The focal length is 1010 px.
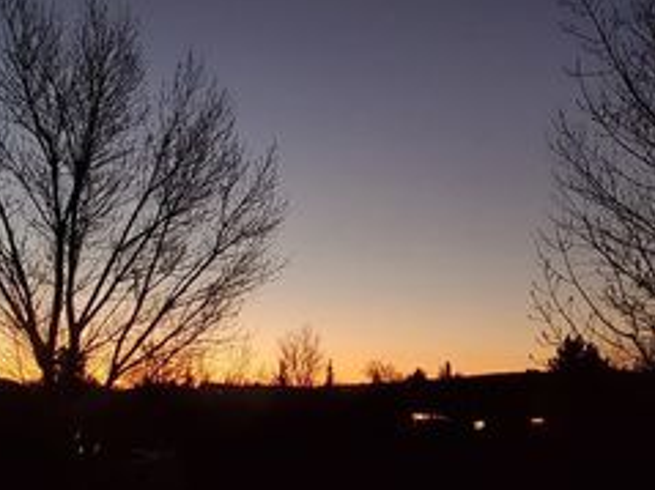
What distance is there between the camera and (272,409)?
1210cm

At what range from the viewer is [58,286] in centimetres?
2169

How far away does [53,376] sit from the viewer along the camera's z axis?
22003mm

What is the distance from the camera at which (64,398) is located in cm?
2096

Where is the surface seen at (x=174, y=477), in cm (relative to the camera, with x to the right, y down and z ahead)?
(-312, 473, 2099)

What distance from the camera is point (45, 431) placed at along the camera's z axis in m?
20.3

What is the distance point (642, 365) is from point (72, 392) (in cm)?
1357

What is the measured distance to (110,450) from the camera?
20.7m

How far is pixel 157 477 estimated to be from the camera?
68.6ft

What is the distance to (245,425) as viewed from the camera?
1296cm

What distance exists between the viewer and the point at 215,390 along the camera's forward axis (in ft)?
68.1

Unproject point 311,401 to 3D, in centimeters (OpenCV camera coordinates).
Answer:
(-18, 174, 1146)

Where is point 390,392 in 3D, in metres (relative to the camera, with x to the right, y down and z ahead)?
(0.64, 1.49, 10.32)
